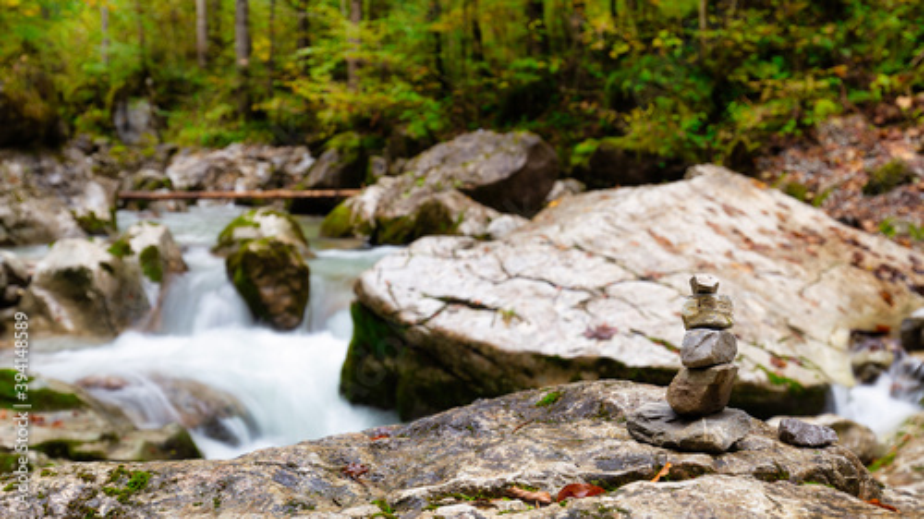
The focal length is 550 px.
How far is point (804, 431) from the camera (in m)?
1.954
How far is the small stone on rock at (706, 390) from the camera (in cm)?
185.7
